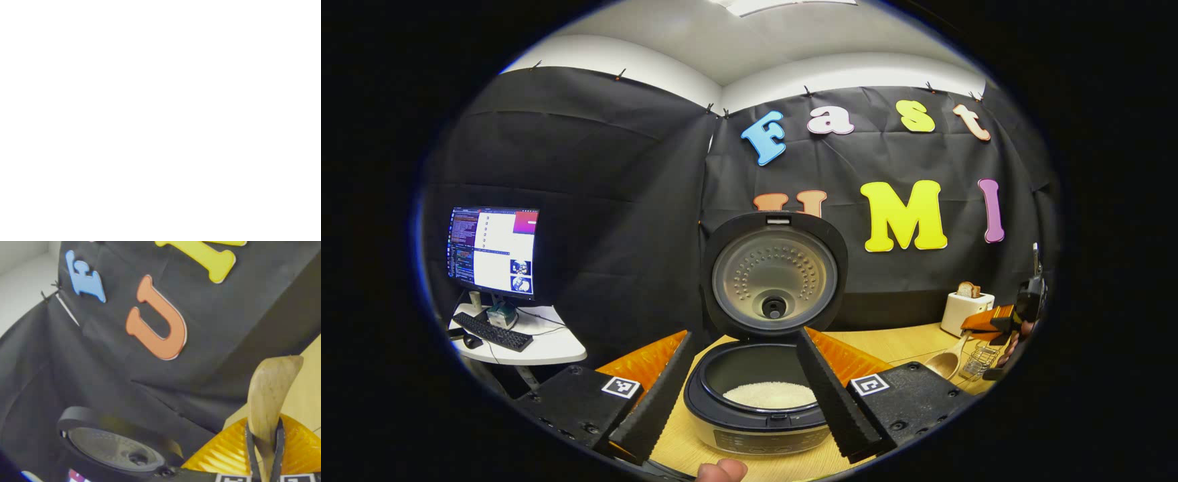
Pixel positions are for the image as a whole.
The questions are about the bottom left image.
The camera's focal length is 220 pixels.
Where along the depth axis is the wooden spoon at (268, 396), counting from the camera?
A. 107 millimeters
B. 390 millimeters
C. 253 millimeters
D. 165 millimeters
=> A
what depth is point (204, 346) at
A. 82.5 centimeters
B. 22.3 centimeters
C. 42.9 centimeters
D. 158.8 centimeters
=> A
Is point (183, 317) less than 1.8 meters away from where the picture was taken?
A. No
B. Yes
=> B
